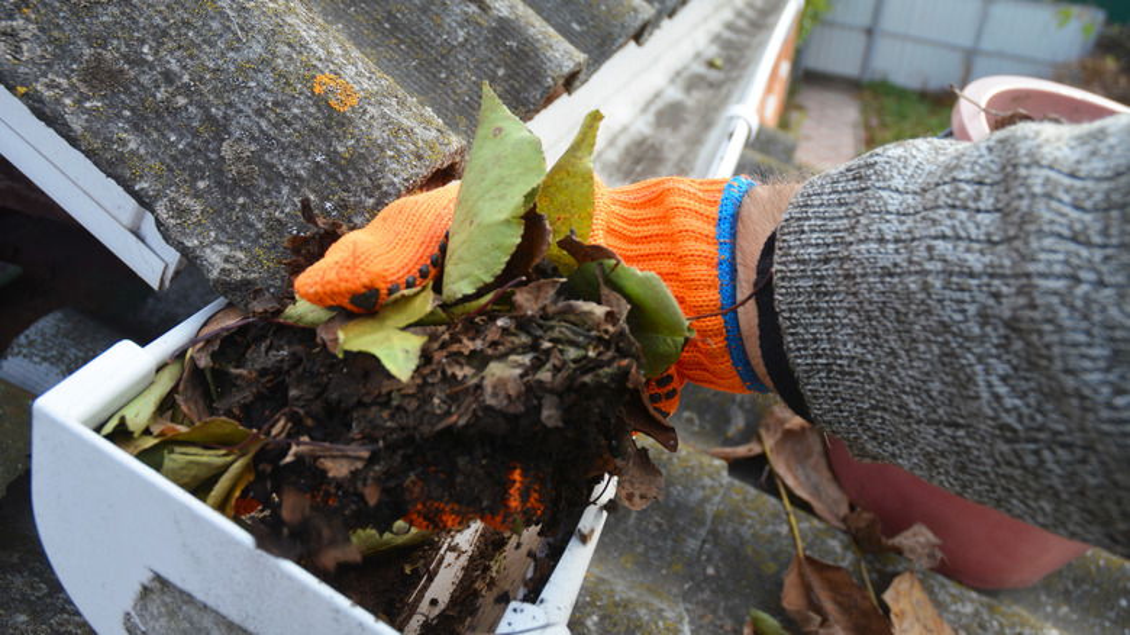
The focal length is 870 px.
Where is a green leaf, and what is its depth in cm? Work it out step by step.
Location: (490, 199)
Opposite edges: (467, 295), (513, 115)
Size in pixels = √((513 - 467)² + (295 - 115)²) = 186 px
Physical size ≈ 6.9 cm
Depth = focal length × physical size / size in pixels = 870 × 6.9 / 186 = 32.3 cm
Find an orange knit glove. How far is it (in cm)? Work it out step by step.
Location: (620, 225)
Opposite edges: (303, 273), (733, 277)
Size in pixels = √((733 - 303)² + (277 - 273)²) = 430 px
Physical size ≈ 18.8 cm
Depth = focal length × physical size / size in pixels = 870 × 18.8 / 430 = 38.0 cm
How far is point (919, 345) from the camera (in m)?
0.308
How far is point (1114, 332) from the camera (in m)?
0.264
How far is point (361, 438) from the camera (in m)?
0.300
